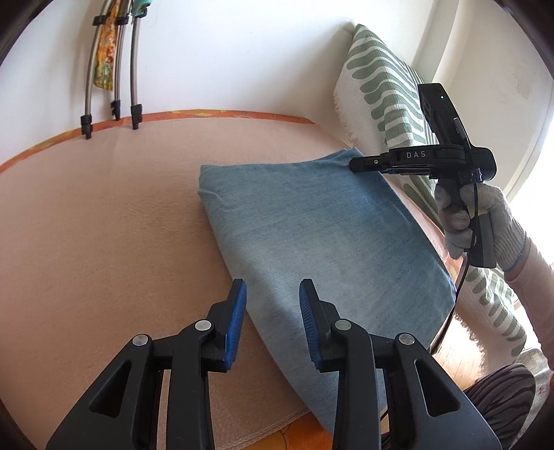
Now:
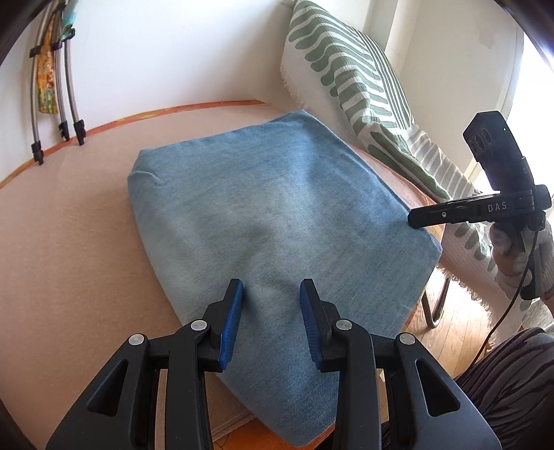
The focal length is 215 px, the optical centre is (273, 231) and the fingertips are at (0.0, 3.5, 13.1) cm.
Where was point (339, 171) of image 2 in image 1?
[383, 219]
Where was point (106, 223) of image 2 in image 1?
[177, 222]
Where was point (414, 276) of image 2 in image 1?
[432, 322]
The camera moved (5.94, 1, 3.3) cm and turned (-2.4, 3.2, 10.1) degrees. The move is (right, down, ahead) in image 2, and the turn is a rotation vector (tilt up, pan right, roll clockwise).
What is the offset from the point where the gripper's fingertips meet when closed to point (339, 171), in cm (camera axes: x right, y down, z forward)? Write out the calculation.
In image 1: (383, 219)
Lens distortion: too large to triangulate
Depth by eye ≈ 21.6 cm
Right of the camera ≈ 7.1 cm
Down from the camera ≈ -6.4 cm
From the fingertips = (right, down, depth) − fingertips = (7.1, -6.4, 21.6) − (0.0, 3.5, 13.1) = (7.1, -9.9, 8.5) cm
Between the fingers? no
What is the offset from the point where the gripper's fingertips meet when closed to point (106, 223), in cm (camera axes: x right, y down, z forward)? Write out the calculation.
In image 1: (177, 222)
Lens distortion: too large to triangulate
Depth by eye ≈ 17.2 cm
Right of the camera ≈ -17.3 cm
Down from the camera ≈ -0.8 cm
From the fingertips = (right, down, depth) − fingertips = (-17.3, -0.8, 17.2) − (0.0, 3.5, 13.1) = (-17.3, -4.3, 4.1) cm
Between the fingers? no
